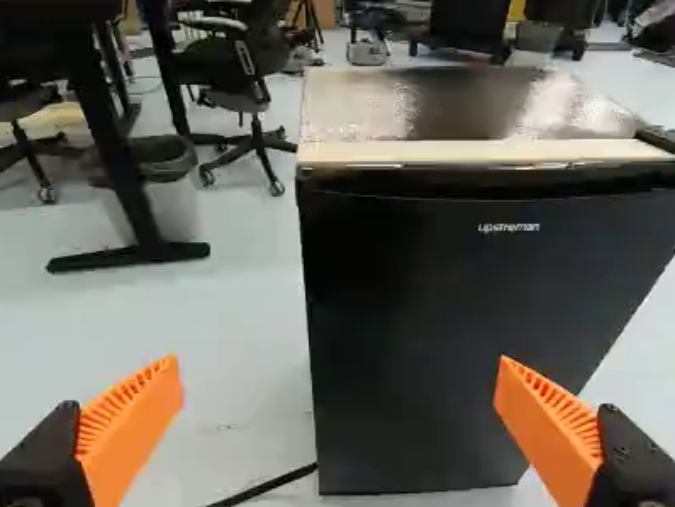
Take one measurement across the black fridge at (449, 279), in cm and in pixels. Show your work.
Actual size ≈ 45.1 cm
Opposite edges: (305, 282), (658, 276)
Apparent size = √((658 - 305)² + (282 - 276)²) = 353 px
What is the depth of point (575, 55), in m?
4.036
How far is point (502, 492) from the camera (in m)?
0.916
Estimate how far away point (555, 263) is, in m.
0.491
